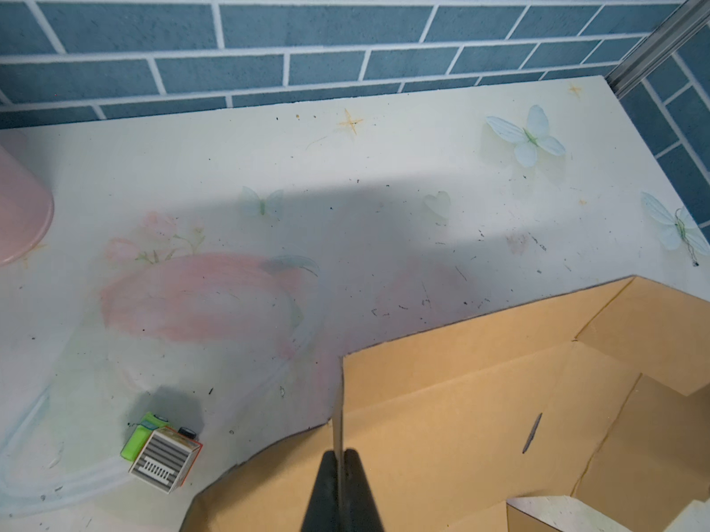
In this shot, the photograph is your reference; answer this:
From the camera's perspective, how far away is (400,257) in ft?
1.050

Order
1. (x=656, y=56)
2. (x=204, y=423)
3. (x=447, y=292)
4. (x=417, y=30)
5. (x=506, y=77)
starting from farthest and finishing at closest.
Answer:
(x=656, y=56) → (x=506, y=77) → (x=417, y=30) → (x=447, y=292) → (x=204, y=423)

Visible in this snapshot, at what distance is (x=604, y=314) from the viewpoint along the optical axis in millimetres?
156

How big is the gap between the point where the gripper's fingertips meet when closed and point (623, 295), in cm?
15.0

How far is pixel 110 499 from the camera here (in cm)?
19.0

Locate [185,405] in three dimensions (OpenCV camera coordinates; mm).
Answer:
(-135, 103, 222)

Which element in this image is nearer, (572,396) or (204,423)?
(572,396)

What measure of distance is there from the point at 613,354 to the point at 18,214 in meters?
0.407

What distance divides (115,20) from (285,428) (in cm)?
33.6

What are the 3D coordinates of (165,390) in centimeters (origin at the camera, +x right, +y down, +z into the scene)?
(-15.1, 9.2, 22.2)

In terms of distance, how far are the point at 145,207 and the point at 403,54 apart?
324mm

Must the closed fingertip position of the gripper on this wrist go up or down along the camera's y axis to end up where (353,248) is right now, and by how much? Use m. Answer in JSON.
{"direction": "up", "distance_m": 0.073}

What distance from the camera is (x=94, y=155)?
27.6cm

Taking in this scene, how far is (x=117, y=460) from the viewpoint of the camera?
0.199 metres

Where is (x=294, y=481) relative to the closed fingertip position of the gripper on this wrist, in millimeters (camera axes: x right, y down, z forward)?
(-21, 32, 36)

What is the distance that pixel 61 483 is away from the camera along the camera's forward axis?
7.32 inches

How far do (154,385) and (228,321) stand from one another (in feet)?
0.233

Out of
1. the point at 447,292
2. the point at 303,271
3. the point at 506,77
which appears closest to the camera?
the point at 303,271

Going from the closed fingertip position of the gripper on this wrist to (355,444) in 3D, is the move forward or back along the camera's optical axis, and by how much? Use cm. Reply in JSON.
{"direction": "forward", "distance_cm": 5.1}

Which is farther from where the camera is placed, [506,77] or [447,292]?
[506,77]

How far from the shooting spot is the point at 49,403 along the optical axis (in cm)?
20.0

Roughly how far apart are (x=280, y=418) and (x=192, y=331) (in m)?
0.101

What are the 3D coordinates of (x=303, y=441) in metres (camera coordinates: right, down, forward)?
(-0.023, 0.072, 0.125)

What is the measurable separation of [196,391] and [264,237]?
14.0 centimetres

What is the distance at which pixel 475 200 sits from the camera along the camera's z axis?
1.230ft

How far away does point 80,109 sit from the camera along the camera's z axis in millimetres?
288

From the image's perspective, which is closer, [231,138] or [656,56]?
[231,138]
